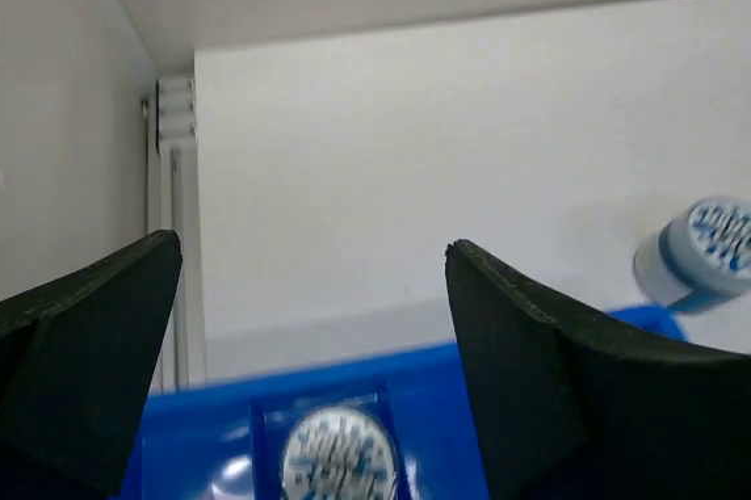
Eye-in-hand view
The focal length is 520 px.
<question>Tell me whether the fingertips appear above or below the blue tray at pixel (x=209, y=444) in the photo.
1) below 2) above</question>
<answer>2)</answer>
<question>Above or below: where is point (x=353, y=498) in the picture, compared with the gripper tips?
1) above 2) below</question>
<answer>2)</answer>
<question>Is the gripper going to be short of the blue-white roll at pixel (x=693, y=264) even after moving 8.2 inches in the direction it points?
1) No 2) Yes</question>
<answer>1)</answer>
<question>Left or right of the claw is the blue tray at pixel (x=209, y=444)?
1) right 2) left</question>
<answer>2)</answer>
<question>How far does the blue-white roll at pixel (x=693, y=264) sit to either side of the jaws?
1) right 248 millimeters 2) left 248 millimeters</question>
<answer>1)</answer>
